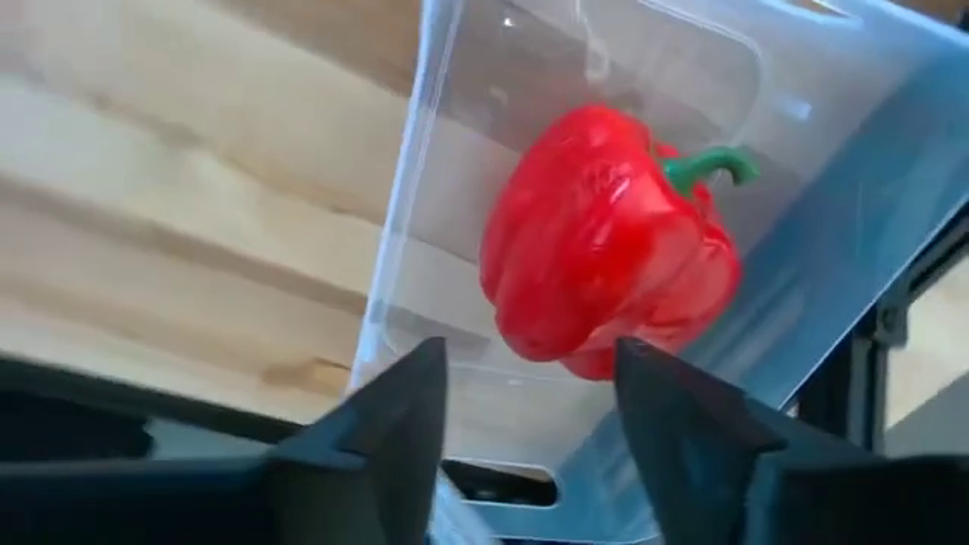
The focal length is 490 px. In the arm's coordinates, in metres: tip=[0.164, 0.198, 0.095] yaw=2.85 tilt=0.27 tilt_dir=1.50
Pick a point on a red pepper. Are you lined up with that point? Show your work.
Red pepper: at (610, 262)
Where the gripper would land: (527, 277)
Gap right in the picture ≈ 0.020 m
Gap up in the picture ≈ 0.009 m
Picture right, in the arm's axes = (cos(yaw), sin(yaw)) = (cos(2.85), sin(2.85)) = (-0.958, 0.287)
Picture up, in the arm's axes = (-sin(yaw), cos(yaw)) = (-0.287, -0.958)
Move = gap right × picture right + gap up × picture up = 0.020 × (-0.958, 0.287) + 0.009 × (-0.287, -0.958) = (-0.022, -0.003) m
Target = tip + move = (0.164, 0.198) + (-0.022, -0.003) = (0.142, 0.195) m
Length of the move = √((-0.022)² + (-0.003)²) = 0.022 m
Lined up (within 0.02 m)? 0.022 ≥ 0.02, so no
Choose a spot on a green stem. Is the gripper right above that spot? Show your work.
Green stem: at (738, 165)
Where the gripper would land: (527, 277)
Gap right in the picture ≈ 0.090 m
Gap up in the picture ≈ 0.002 m
Picture right, in the arm's axes = (cos(yaw), sin(yaw)) = (cos(2.85), sin(2.85)) = (-0.958, 0.287)
Picture up, in the arm's axes = (-sin(yaw), cos(yaw)) = (-0.287, -0.958)
Move = gap right × picture right + gap up × picture up = 0.090 × (-0.958, 0.287) + 0.002 × (-0.287, -0.958) = (-0.087, 0.024) m
Target = tip + move = (0.164, 0.198) + (-0.087, 0.024) = (0.077, 0.222) m
Length of the move = √((-0.087)² + 0.024²) = 0.090 m
Lined up (within 0.02 m)? 0.090 ≥ 0.02, so no
